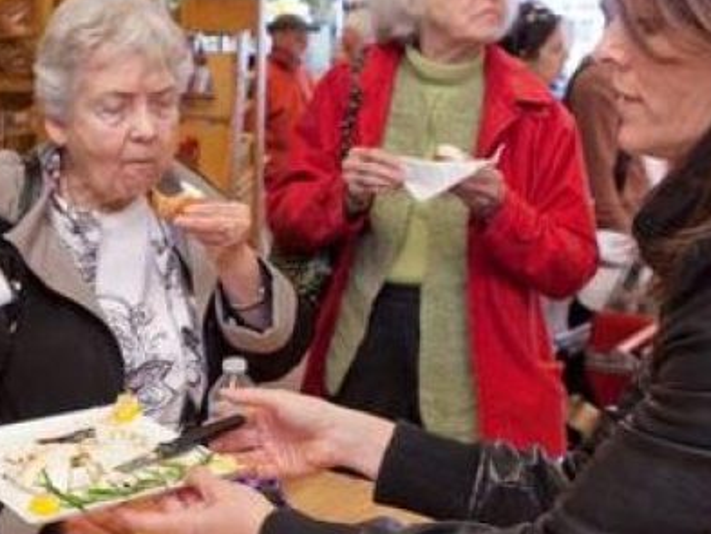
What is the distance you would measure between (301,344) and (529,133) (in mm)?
757

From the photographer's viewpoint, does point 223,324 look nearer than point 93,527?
No

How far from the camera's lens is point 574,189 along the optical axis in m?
2.66

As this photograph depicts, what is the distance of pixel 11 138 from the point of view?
4.06 meters

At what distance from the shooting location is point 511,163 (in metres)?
2.63

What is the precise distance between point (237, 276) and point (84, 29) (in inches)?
18.3

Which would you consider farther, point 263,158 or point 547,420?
point 263,158

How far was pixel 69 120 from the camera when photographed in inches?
77.9

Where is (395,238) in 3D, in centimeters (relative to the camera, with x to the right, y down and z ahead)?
(8, -6, 263)

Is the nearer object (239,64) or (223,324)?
(223,324)

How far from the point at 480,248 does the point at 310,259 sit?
1.21ft

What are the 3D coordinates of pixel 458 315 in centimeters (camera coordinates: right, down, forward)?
(21, 10, 260)

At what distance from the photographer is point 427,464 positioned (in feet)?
4.57

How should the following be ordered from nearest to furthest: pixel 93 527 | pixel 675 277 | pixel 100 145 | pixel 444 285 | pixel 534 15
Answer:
pixel 675 277 < pixel 93 527 < pixel 100 145 < pixel 444 285 < pixel 534 15

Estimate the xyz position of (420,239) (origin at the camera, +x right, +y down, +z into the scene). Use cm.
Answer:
(13, -6, 263)

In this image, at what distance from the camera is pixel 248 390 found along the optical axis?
1618 millimetres

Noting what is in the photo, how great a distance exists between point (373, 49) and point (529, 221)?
57cm

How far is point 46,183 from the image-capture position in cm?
196

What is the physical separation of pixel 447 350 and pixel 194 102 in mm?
2874

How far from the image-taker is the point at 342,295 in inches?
106

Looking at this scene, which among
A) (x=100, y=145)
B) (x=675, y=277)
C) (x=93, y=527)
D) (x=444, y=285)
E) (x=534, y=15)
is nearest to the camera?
(x=675, y=277)

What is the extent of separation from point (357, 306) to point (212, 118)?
8.83ft

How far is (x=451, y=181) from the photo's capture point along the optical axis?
7.74ft
